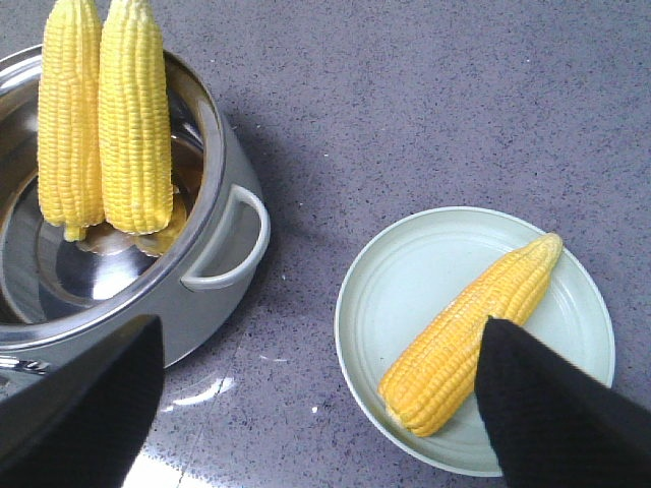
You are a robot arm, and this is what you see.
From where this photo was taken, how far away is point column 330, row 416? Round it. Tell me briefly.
It's about 38 centimetres away.
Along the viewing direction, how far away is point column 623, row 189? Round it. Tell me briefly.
Estimated at 44 centimetres.
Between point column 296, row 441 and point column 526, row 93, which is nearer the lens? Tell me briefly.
Looks like point column 296, row 441.
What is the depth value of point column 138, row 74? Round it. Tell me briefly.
Somewhere near 34 centimetres.
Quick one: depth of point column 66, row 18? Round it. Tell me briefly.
Roughly 35 centimetres.
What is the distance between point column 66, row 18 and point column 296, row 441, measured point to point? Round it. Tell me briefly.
Best guess: 34 centimetres.
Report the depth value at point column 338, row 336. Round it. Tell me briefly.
38 centimetres, roughly.
